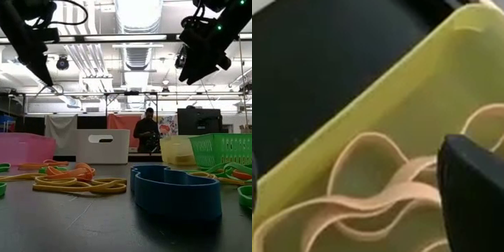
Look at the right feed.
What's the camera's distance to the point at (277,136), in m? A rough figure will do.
0.31 m.
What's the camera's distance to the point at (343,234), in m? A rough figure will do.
0.29 m.
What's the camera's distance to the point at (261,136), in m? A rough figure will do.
0.31 m.
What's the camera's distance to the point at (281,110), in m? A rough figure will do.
0.32 m.
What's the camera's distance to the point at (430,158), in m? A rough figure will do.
0.30 m.
